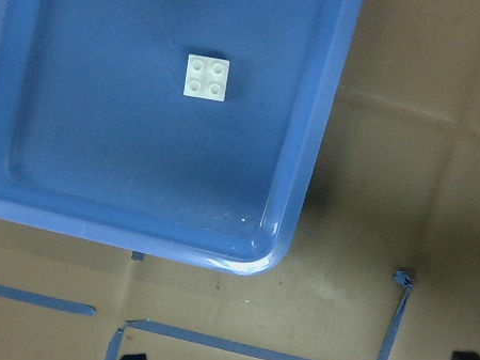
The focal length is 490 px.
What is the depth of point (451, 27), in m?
0.41
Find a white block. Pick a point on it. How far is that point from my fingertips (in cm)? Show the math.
Where the fingertips would meet: pixel (301, 359), depth ≈ 16.0 cm
White block: pixel (207, 72), depth ≈ 38.5 cm
Forward = object depth − fingertip depth = 38.5 − 16.0 = 22.5 cm
Right of the fingertips ≈ -5.6 cm
Down from the fingertips ≈ -14.3 cm
Total distance = √(forward² + right² + down²) = √(22.5² + (-5.6)² + (-14.3)²) = 27.2 cm
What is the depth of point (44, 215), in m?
0.39
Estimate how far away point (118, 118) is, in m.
0.41
